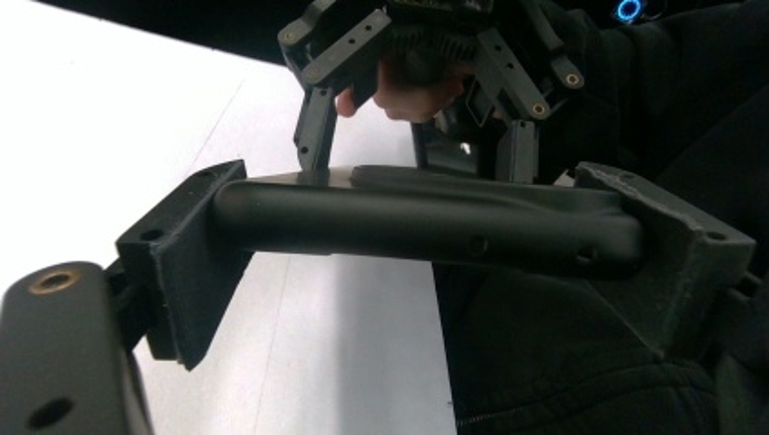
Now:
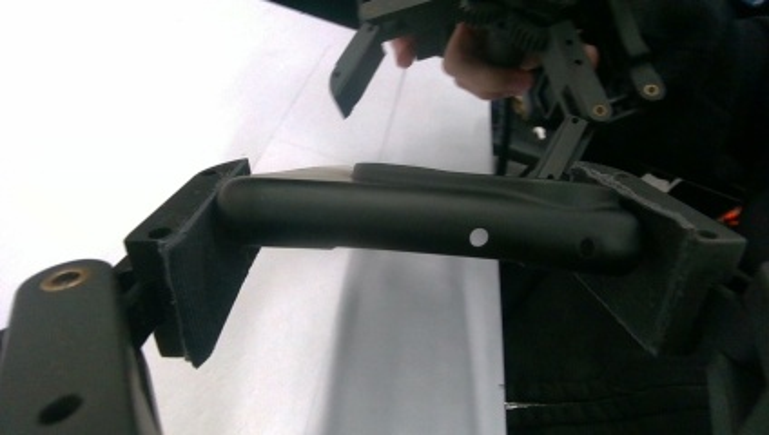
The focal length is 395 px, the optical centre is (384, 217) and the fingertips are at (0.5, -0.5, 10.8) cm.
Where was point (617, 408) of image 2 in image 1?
[562, 404]
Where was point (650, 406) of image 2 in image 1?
[591, 396]
